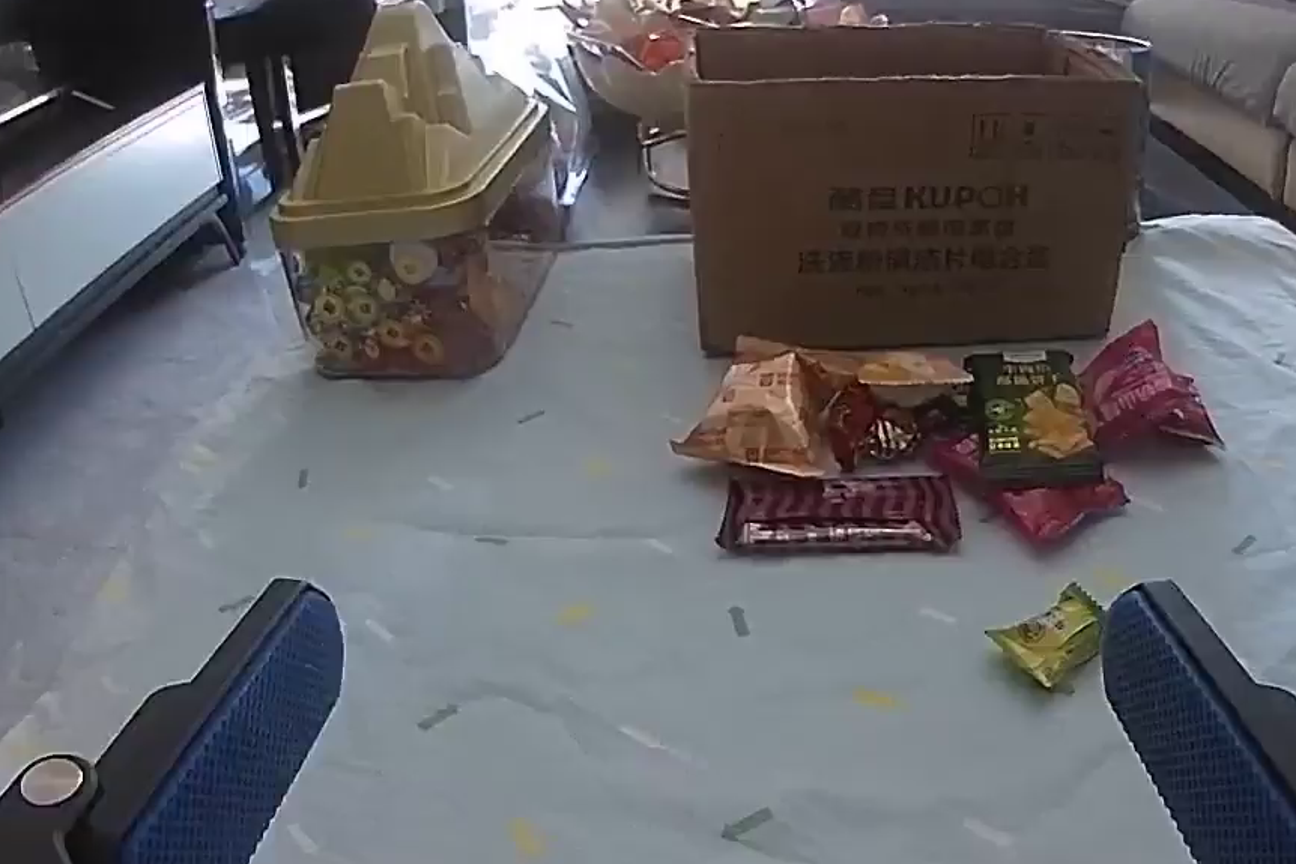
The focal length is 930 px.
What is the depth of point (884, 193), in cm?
44.9
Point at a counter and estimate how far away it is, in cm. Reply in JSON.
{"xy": [584, 807], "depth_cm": 25.1}
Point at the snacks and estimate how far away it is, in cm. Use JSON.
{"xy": [952, 451], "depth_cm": 38.8}
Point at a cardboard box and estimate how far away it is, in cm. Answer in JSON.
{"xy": [914, 190], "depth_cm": 44.8}
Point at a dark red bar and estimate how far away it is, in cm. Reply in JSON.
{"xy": [839, 514], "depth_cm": 35.9}
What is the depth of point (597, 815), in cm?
24.8
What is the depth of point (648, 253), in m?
0.626
